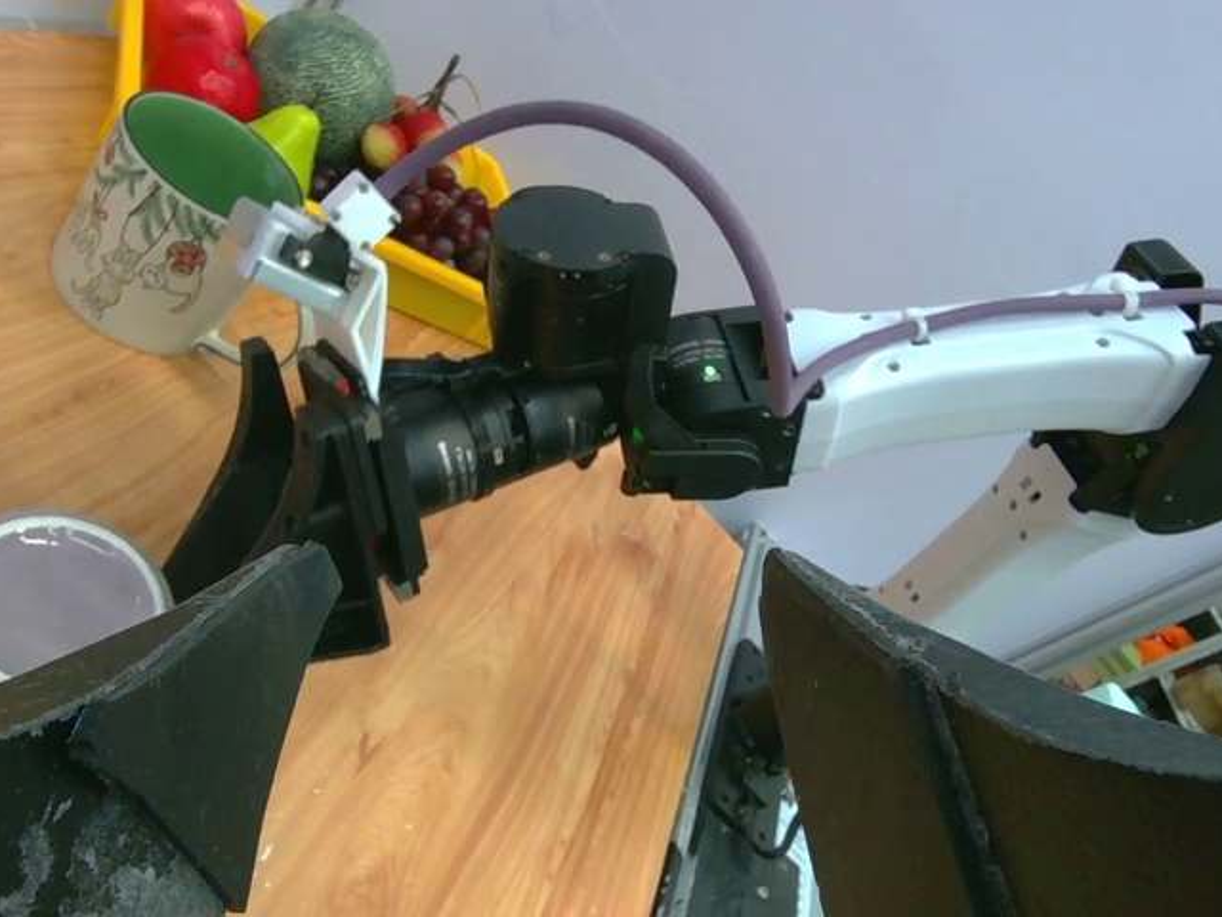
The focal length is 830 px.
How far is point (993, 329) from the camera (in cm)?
36.9
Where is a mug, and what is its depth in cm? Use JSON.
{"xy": [180, 161], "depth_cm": 43.1}
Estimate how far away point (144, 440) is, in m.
0.446
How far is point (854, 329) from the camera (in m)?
0.371
